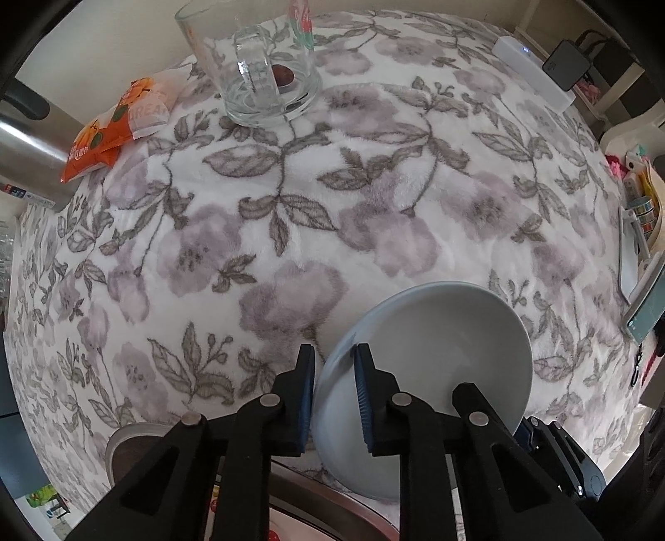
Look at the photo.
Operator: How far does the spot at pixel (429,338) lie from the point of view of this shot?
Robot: 4.8 in
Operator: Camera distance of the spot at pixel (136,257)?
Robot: 6.6 in
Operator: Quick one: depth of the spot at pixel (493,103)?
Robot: 6.2 in
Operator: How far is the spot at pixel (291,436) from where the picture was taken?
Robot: 2.6 in
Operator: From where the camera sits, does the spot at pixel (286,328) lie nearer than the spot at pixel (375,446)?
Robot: no
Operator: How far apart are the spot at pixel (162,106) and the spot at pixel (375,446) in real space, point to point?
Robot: 11.5 in
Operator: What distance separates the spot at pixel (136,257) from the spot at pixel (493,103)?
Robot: 13.7 in
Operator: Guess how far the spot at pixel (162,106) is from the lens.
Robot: 6.1 in
